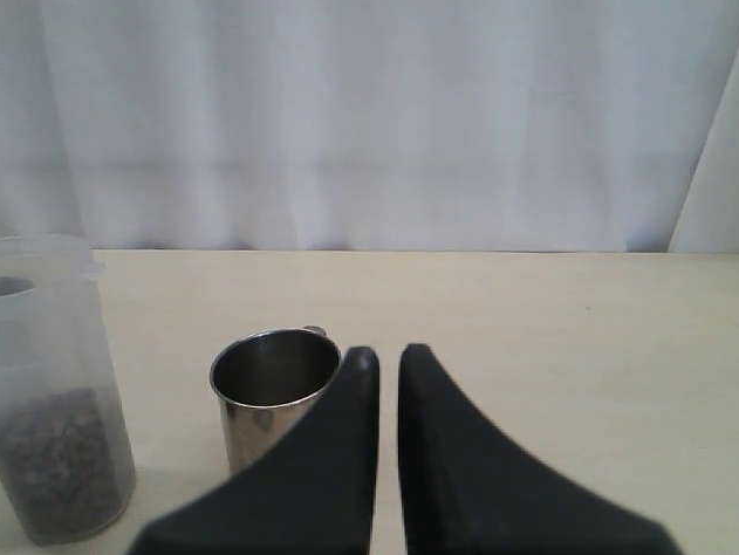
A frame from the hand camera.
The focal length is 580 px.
**Question:** Estimate how far from the lens the spot at (446, 437) is.
**Answer:** 0.081 meters

**Question:** For this image, determine the depth of the table at pixel (558, 350).
**Answer:** 0.552 meters

**Question:** How far off is the spot at (155, 79) from the table at pixel (558, 350)?
**Answer:** 0.536 meters

**Question:** Guess how far the spot at (615, 342) is from the lens.
**Answer:** 0.567 meters

**Question:** Of the two, the spot at (596, 485) and the spot at (155, 79), which one is farther back?
**Answer:** the spot at (155, 79)

**Question:** Determine whether the spot at (131, 41) or the spot at (665, 456) is closer to the camera.
**Answer:** the spot at (665, 456)

